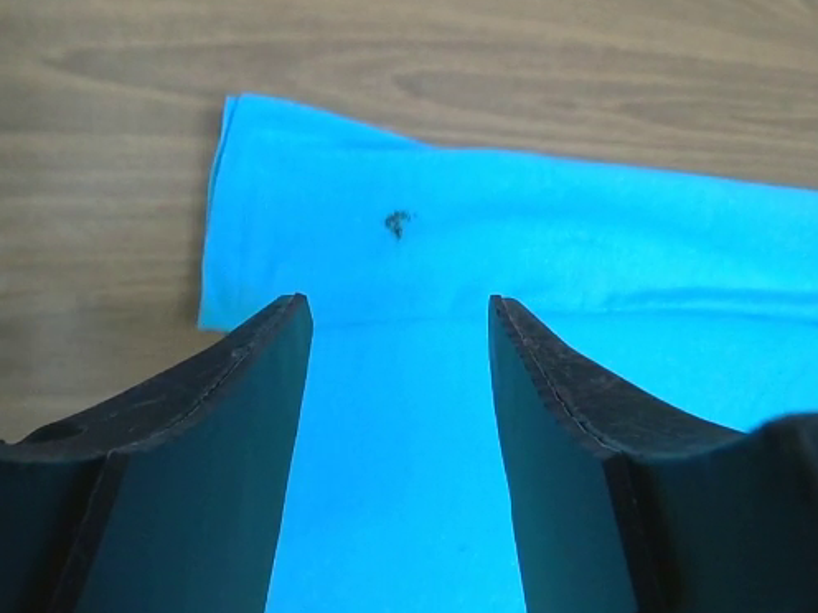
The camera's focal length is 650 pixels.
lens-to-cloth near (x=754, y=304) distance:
32.8 cm.
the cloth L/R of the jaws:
Right.
